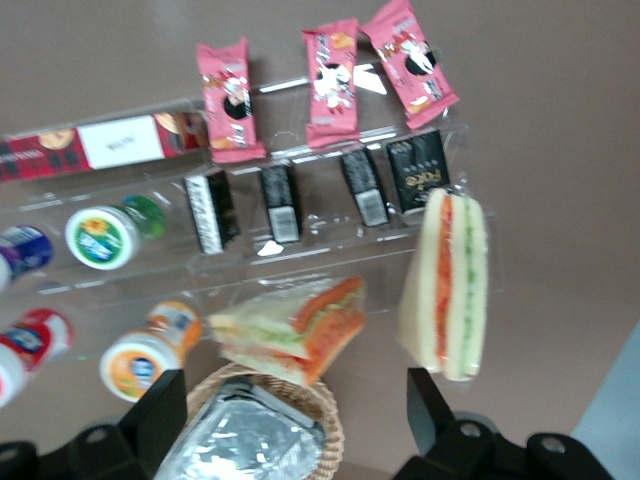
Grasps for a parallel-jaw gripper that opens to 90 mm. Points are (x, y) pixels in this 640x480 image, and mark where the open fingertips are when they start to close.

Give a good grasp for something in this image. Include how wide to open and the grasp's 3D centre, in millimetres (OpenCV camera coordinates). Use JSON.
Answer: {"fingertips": [[257, 204], [311, 196]], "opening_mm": 53, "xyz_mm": [-39, -39, 378]}

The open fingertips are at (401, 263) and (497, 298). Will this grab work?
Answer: Yes

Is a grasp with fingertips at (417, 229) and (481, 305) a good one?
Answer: No

